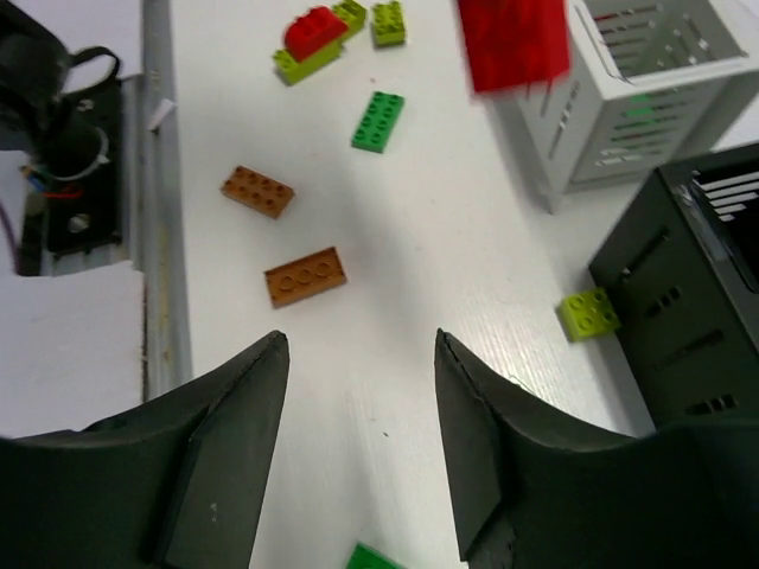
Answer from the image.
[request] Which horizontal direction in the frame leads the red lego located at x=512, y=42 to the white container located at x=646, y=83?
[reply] Right
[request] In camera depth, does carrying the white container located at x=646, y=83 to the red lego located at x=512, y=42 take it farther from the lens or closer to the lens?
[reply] Closer
